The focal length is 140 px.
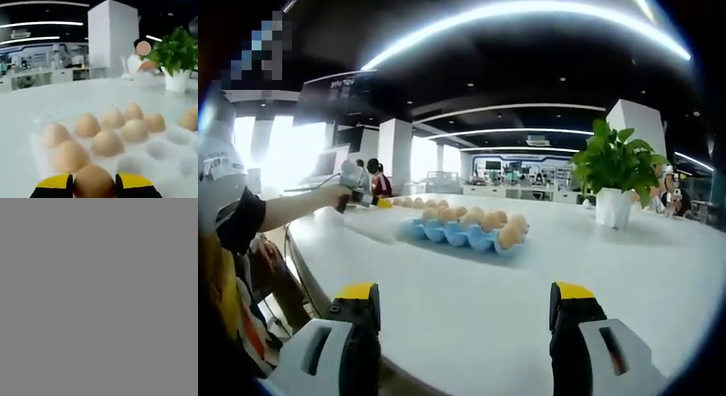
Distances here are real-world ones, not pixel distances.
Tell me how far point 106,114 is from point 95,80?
31.37 inches

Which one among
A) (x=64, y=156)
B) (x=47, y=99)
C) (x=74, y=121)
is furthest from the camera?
(x=47, y=99)

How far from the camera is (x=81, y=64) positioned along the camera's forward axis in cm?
308.5

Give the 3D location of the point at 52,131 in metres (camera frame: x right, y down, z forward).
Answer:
(-0.063, 0.044, 0.175)

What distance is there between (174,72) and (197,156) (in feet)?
2.056

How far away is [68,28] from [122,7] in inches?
111.02

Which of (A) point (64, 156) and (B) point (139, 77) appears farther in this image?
(B) point (139, 77)

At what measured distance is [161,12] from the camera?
3303mm

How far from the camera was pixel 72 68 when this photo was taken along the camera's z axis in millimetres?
2720

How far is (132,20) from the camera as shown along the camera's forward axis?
328.5 cm

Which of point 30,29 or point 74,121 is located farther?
point 30,29

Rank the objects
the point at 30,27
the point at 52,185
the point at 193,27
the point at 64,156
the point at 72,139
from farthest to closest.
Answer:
the point at 30,27
the point at 193,27
the point at 72,139
the point at 64,156
the point at 52,185

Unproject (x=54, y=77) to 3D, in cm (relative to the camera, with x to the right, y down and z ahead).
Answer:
(-86.2, -42.5, 255.5)

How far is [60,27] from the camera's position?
4882 mm

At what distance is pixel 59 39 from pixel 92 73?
2771 mm

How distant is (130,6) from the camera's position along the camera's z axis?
3.137 metres

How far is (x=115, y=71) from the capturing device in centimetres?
335.5

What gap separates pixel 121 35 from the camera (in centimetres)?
323.5

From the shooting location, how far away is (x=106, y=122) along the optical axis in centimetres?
23.2

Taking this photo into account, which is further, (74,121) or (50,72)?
(50,72)

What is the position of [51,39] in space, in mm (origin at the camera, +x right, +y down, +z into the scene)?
(-1892, -2451, 5042)

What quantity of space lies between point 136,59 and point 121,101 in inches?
47.99

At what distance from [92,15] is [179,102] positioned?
3890mm
